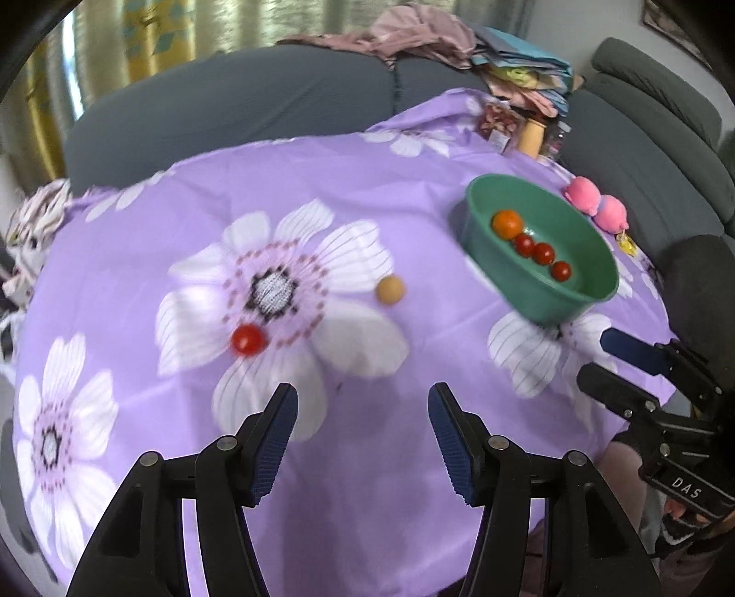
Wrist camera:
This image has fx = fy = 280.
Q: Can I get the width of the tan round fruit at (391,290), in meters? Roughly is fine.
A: 0.03 meters
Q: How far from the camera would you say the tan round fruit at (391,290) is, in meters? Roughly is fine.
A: 0.25 meters
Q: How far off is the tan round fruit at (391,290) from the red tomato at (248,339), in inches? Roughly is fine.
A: 5 inches
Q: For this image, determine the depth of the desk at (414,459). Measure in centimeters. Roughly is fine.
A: 18 centimeters
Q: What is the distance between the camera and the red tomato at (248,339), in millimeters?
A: 208 millimeters
